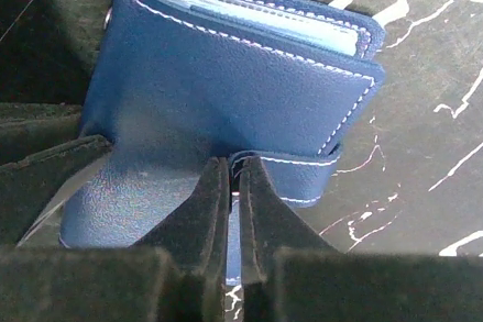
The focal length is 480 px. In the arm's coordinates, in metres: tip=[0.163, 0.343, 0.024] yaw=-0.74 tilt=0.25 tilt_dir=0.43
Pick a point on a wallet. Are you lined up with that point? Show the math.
Wallet: at (238, 77)
Where the gripper would land: (229, 133)
Error right in the image ≈ 0.001 m
Error up in the image ≈ 0.035 m
Image right, in the arm's axes = (cos(yaw), sin(yaw)) = (cos(-0.74), sin(-0.74)) = (0.738, -0.674)
Image up, in the arm's axes = (-sin(yaw), cos(yaw)) = (0.674, 0.738)
Move = error right × image right + error up × image up = 0.001 × (0.738, -0.674) + 0.035 × (0.674, 0.738) = (0.024, 0.025) m
Goal = tip + move = (0.163, 0.343) + (0.024, 0.025) = (0.187, 0.368) m
Length of the move = √(0.024² + 0.025²) = 0.035 m
Lined up (within 0.02 m)? 0.035 ≥ 0.02, so no
